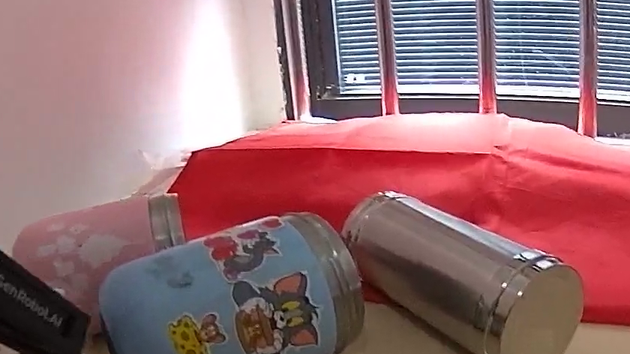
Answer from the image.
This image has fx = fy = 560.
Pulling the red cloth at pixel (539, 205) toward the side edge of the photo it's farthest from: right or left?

Left

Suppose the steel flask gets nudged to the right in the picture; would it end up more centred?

No

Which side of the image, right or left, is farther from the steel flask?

Left

